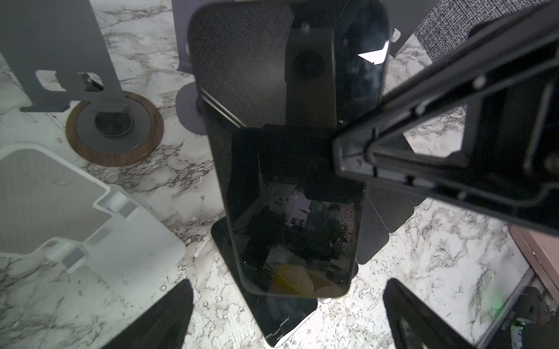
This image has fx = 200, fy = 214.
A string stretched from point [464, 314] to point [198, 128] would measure 47 cm.
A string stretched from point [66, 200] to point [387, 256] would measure 36 cm.
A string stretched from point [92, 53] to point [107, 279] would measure 19 cm.
